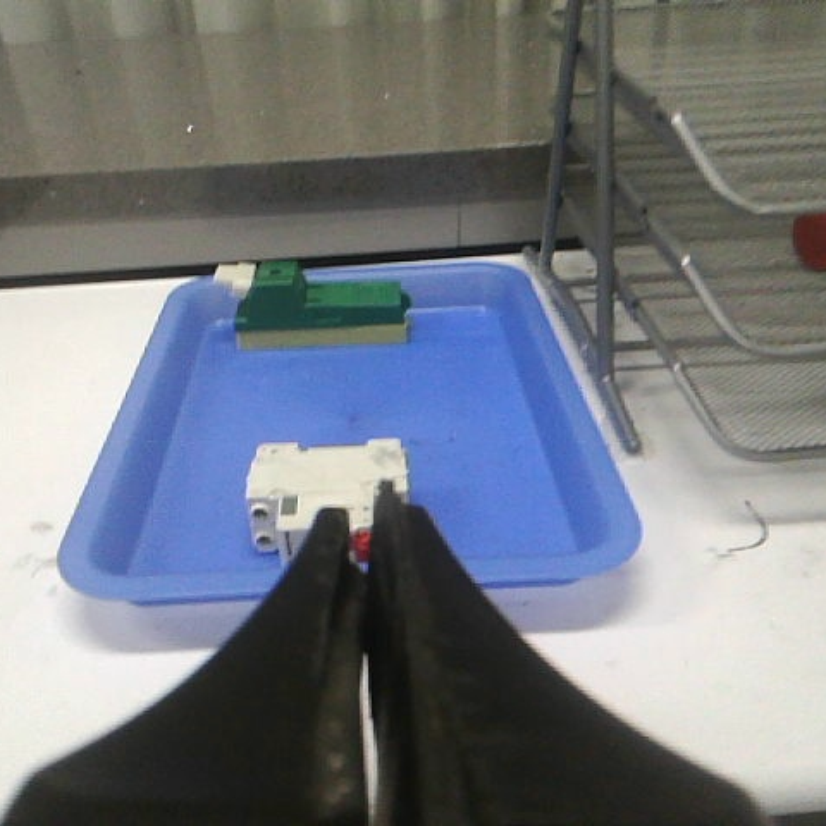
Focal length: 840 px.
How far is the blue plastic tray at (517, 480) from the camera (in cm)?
45.0
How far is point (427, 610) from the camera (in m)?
0.088
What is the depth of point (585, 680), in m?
0.344
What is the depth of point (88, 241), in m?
0.696
